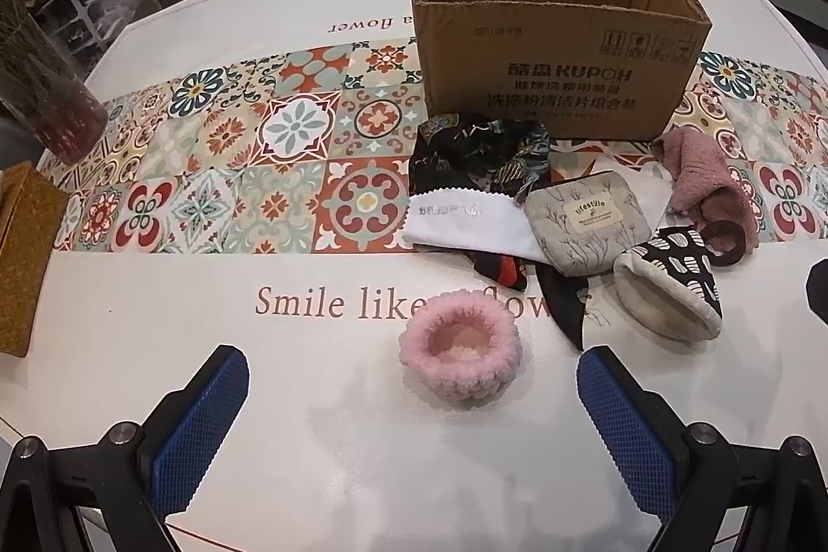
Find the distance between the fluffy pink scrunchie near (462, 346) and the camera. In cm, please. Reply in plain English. From where the picture was taken, the fluffy pink scrunchie near (462, 346) is about 29 cm away.
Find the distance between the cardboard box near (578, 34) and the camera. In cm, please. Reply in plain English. From where the picture was taken, the cardboard box near (578, 34) is about 25 cm away.
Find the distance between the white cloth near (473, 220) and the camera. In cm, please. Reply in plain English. From where the picture was taken, the white cloth near (473, 220) is about 30 cm away.
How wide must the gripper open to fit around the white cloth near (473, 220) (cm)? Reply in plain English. The real width of the white cloth near (473, 220) is roughly 5 cm.
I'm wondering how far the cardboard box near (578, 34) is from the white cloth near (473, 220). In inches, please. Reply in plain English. The distance from the white cloth near (473, 220) to the cardboard box near (578, 34) is 6 in.
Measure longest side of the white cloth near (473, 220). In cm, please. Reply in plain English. The length of the white cloth near (473, 220) is about 10 cm.
